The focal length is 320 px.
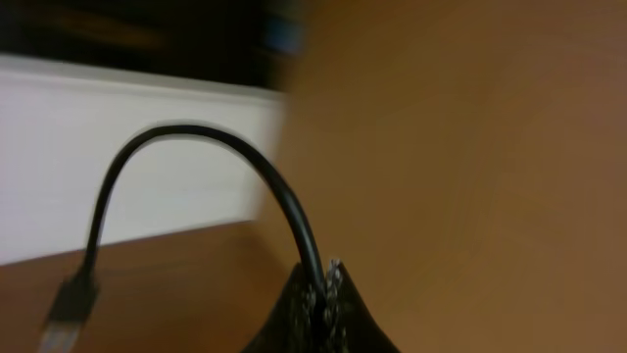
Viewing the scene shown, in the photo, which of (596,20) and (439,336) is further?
(439,336)

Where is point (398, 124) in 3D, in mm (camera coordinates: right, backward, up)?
(150, -544, 88)

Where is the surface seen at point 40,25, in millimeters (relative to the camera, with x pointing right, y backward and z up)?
(-431, -504, 238)

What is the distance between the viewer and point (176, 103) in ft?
2.16

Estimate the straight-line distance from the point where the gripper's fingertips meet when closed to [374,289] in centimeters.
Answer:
56.7

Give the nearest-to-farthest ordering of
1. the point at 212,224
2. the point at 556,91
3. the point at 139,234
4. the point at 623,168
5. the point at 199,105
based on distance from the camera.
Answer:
the point at 623,168
the point at 556,91
the point at 199,105
the point at 139,234
the point at 212,224

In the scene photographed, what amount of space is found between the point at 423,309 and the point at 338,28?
0.54 metres

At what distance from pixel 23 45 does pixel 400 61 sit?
1.983 ft

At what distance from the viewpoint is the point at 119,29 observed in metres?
0.57

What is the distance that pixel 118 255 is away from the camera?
706 mm

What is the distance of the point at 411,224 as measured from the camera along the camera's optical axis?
1.789 feet

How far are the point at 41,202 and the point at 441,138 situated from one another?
2.335 ft

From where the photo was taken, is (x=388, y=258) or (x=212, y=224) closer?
(x=388, y=258)

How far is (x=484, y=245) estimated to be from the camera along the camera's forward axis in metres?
0.47

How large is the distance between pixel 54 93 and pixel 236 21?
372mm

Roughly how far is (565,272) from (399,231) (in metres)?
0.24

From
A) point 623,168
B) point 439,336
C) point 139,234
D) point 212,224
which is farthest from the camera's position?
point 212,224

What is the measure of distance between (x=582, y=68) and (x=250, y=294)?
70.6 centimetres

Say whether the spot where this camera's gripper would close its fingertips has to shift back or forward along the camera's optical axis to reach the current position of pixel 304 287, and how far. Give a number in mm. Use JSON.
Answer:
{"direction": "back", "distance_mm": 20}

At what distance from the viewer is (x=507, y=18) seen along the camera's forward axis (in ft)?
1.36

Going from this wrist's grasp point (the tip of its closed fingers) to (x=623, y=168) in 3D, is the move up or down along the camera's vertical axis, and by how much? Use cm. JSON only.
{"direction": "up", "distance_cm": 4.3}

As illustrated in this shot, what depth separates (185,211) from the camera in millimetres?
818

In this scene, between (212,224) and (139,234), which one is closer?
(139,234)

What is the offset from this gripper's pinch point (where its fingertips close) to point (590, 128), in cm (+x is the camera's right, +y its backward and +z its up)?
(32.8, -27.4, 8.9)

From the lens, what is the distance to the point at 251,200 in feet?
2.95

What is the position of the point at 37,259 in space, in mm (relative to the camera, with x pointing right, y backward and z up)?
(-546, -629, -168)

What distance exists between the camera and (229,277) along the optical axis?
2.482 ft
